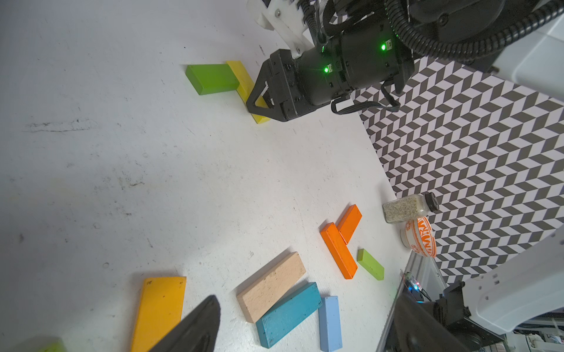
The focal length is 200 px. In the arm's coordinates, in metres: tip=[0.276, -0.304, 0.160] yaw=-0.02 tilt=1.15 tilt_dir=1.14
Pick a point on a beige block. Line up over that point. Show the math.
Beige block: pixel (257, 298)
Going straight down, the gripper lands at: (199, 301)
Gap right in the picture ≈ 0.056 m
Gap up in the picture ≈ 0.003 m
Picture right, in the arm's axes = (cos(yaw), sin(yaw)) = (cos(-0.02), sin(-0.02)) = (1.000, -0.020)
Picture up, in the arm's axes = (-sin(yaw), cos(yaw)) = (0.020, 1.000)
Move = gap right × picture right + gap up × picture up = 0.056 × (1.000, -0.020) + 0.003 × (0.020, 1.000) = (0.056, 0.002) m
Target = tip + move = (0.276, -0.304) + (0.056, 0.002) = (0.332, -0.302) m
Distance to move = √(0.056² + 0.002²) = 0.056 m
Lined up already (within 0.02 m)? 0.056 ≥ 0.02, so no
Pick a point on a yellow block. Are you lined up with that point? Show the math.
Yellow block: pixel (159, 314)
Going straight down, the gripper lands at: (199, 301)
Gap right in the picture ≈ -0.033 m
Gap up in the picture ≈ -0.009 m
Picture right, in the arm's axes = (cos(yaw), sin(yaw)) = (cos(-0.02), sin(-0.02)) = (1.000, -0.020)
Picture up, in the arm's axes = (-sin(yaw), cos(yaw)) = (0.020, 1.000)
Move = gap right × picture right + gap up × picture up = -0.033 × (1.000, -0.020) + (-0.009) × (0.020, 1.000) = (-0.033, -0.008) m
Target = tip + move = (0.276, -0.304) + (-0.033, -0.008) = (0.243, -0.312) m
Distance to move = √((-0.033)² + (-0.008)²) = 0.034 m
Lined up (within 0.02 m)? 0.034 ≥ 0.02, so no
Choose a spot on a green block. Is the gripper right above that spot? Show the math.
Green block: pixel (212, 78)
Going straight down, the gripper lands at: (199, 301)
Gap right in the picture ≈ -0.050 m, after correcting for the viewing angle (in raw pixels, the point is right of the landing spot)
Gap up in the picture ≈ 0.237 m
Picture right, in the arm's axes = (cos(yaw), sin(yaw)) = (cos(-0.02), sin(-0.02)) = (1.000, -0.020)
Picture up, in the arm's axes = (-sin(yaw), cos(yaw)) = (0.020, 1.000)
Move = gap right × picture right + gap up × picture up = -0.050 × (1.000, -0.020) + 0.237 × (0.020, 1.000) = (-0.045, 0.238) m
Target = tip + move = (0.276, -0.304) + (-0.045, 0.238) = (0.231, -0.066) m
Distance to move = √((-0.045)² + 0.238²) = 0.242 m
Lined up (within 0.02 m)? 0.242 ≥ 0.02, so no
